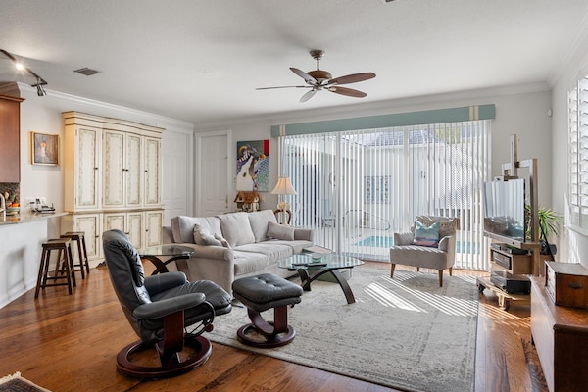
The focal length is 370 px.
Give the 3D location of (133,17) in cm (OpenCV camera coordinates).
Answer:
(-132, -147, 304)

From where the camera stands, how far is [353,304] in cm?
375

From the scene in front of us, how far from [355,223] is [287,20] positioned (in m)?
3.93

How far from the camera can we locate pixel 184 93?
5446 millimetres

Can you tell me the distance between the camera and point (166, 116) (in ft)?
23.4

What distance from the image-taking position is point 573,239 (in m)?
3.57

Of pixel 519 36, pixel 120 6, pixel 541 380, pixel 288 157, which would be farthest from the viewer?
pixel 288 157

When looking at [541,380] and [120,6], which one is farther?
[120,6]

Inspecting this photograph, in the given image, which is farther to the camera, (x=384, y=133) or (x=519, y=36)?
(x=384, y=133)

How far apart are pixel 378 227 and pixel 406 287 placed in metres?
1.76

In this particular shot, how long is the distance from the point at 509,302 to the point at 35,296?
5.02 m

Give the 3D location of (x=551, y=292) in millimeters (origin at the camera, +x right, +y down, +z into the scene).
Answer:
(1668, 626, 2355)

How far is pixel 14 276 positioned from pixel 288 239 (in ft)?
10.9

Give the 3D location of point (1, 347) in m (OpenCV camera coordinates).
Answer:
(-2.20, 1.14, 2.76)

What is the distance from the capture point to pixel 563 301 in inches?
87.0

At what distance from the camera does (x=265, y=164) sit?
7.13 m

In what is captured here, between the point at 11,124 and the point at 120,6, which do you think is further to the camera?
the point at 11,124

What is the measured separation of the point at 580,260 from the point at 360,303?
207 cm

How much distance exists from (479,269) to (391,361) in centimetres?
345

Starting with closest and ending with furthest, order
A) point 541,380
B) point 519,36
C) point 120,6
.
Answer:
point 541,380 < point 120,6 < point 519,36

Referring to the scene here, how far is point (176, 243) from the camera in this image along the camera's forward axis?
4.24 meters

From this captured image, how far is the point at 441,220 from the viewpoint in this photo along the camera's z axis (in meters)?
4.98

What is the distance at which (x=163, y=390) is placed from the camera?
2171 mm
